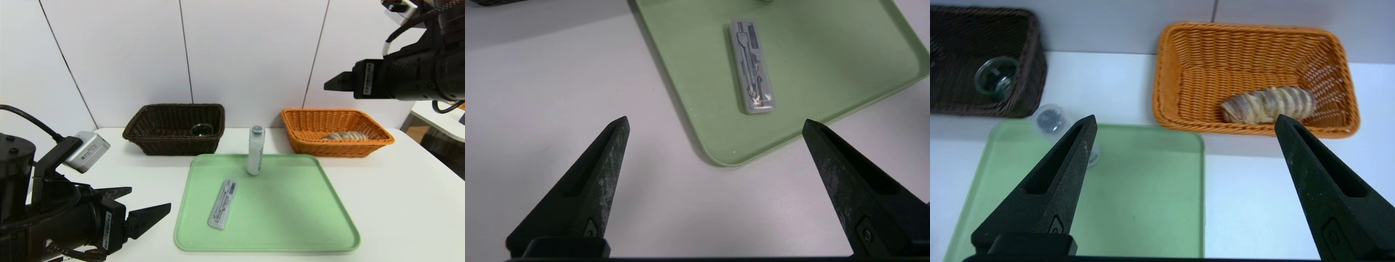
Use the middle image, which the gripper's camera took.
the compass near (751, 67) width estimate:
3.7 centimetres
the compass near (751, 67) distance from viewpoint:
28.0 centimetres
